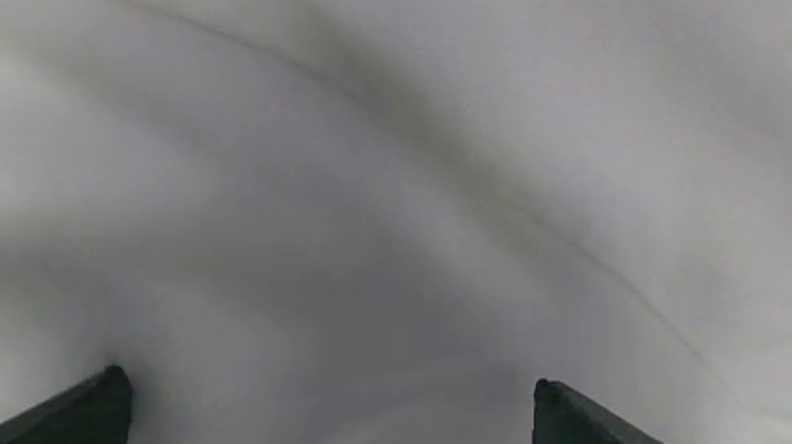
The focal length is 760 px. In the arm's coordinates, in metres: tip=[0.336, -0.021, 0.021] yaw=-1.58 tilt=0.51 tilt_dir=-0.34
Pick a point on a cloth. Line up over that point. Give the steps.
Cloth: at (350, 134)
Spot straight below the gripper: (322, 370)
Error right in the image ~ 0.007 m
Error up in the image ~ 0.049 m
Image right, in the arm's axes = (cos(yaw), sin(yaw)) = (cos(-1.58), sin(-1.58)) = (-0.009, -1.000)
Image up, in the arm's axes = (-sin(yaw), cos(yaw)) = (1.000, -0.009)
Move = error right * image right + error up * image up = 0.007 * (-0.009, -1.000) + 0.049 * (1.000, -0.009) = (0.049, -0.007) m
Goal = tip + move = (0.336, -0.021) + (0.049, -0.007) = (0.385, -0.028) m
Distance to move = sqrt(0.049**2 + (-0.007)**2) = 0.049 m
Already lined up (within 0.02 m)? 0.049 >= 0.02, so no
